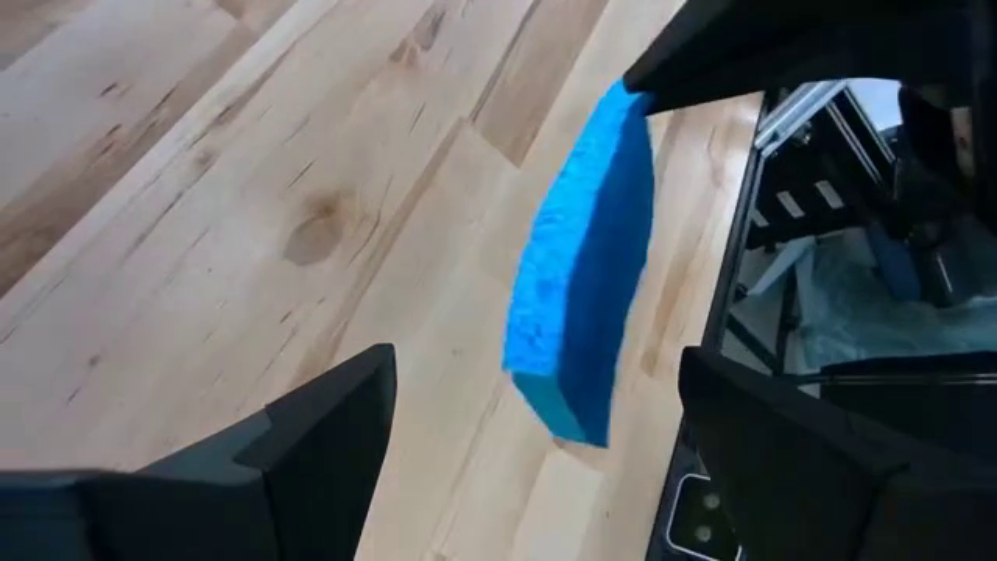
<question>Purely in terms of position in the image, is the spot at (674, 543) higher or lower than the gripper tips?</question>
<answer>In the image, the spot at (674, 543) appears lower than the gripper tips.</answer>
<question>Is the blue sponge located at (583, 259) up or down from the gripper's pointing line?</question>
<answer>To aim directly at the blue sponge located at (583, 259), the end effector must shift, in its own frame, up.</answer>
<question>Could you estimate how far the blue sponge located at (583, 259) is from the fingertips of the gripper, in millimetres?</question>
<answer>Measured from the fingertips, the blue sponge located at (583, 259) is 27mm away.</answer>
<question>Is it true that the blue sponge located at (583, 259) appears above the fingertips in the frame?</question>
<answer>Yes.</answer>
